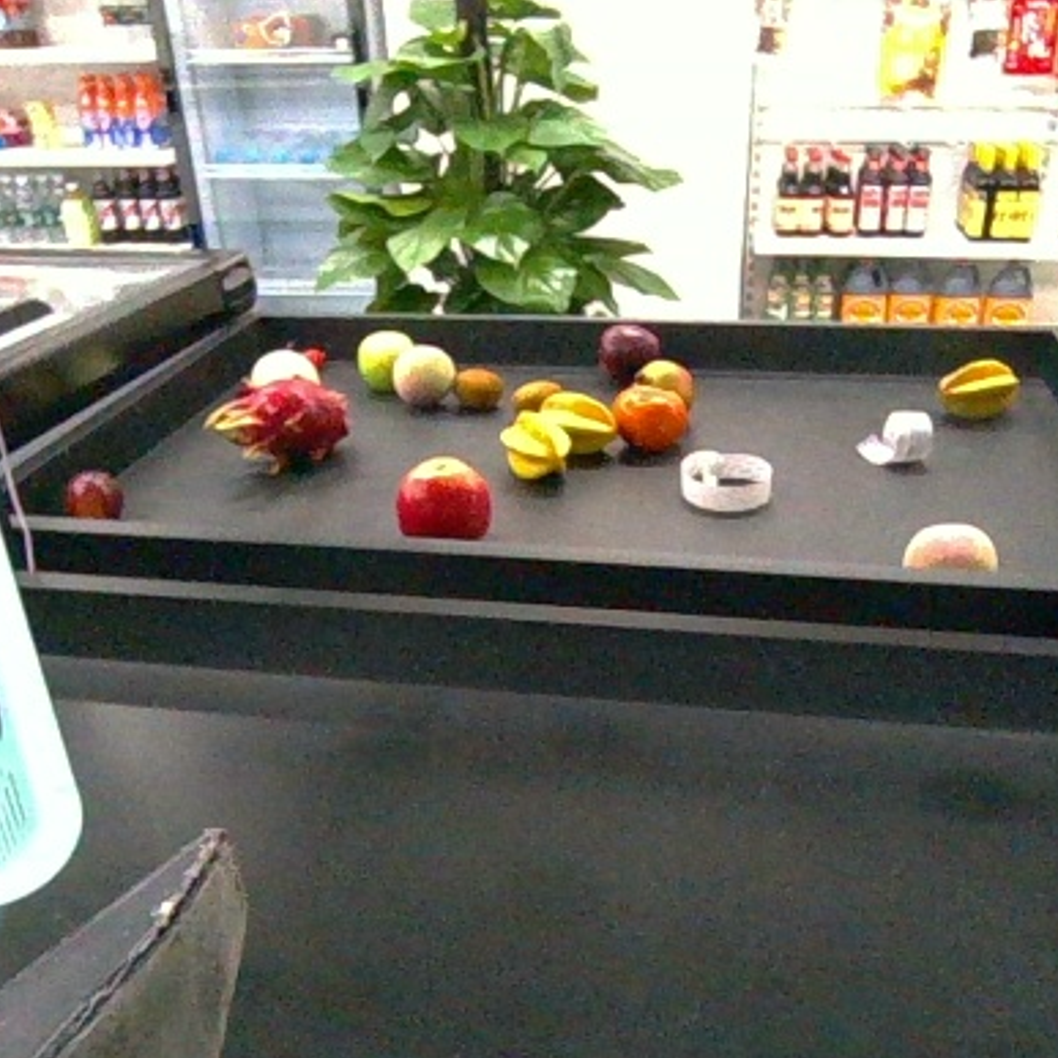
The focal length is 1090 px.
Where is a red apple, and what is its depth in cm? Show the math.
Position in the image: (444, 496)
Edges: (397, 497), (490, 497)
Size in pixels = 490 - 397 = 93 px
Actual size ≈ 9.2 cm
Depth = focal length × actual size / size in pixels = 1090 × 9.2 / 93 = 107.8 cm
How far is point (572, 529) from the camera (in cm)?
111.7
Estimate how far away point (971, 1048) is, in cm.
57.7
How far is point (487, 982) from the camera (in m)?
0.623
